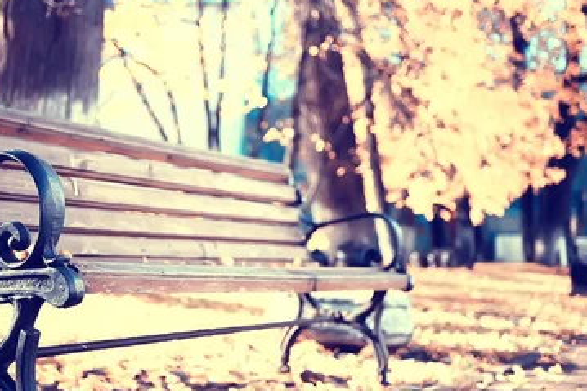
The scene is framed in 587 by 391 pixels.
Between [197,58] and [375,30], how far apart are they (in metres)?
2.44

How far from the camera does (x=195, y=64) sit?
1028 centimetres

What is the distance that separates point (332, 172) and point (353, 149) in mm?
364

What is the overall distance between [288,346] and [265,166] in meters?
1.13

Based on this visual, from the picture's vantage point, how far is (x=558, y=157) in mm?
17966

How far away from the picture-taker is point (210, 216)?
455cm

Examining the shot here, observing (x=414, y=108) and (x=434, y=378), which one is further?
(x=414, y=108)

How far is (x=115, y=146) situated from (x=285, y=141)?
749cm

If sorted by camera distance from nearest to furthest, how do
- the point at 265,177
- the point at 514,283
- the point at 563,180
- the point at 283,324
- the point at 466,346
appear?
1. the point at 283,324
2. the point at 265,177
3. the point at 466,346
4. the point at 514,283
5. the point at 563,180

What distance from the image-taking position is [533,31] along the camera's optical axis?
60.3 feet

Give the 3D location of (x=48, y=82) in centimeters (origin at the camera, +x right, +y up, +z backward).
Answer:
(-142, 66, -485)

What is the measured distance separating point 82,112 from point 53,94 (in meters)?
0.23

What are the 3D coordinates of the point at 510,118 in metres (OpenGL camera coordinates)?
(3.59, 1.27, -14.33)

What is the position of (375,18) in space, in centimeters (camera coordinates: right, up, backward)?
(104, 225, -1091)

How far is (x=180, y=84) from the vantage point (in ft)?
33.9

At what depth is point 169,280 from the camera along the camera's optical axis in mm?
3007

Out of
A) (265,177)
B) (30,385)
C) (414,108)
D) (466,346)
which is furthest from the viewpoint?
(414,108)

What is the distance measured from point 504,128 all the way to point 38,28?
10.7 meters

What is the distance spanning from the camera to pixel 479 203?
16708mm

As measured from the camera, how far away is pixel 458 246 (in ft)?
82.6

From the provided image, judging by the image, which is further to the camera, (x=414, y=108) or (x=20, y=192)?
(x=414, y=108)

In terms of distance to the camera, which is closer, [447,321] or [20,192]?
[20,192]

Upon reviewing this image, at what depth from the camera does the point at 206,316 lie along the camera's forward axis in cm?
764
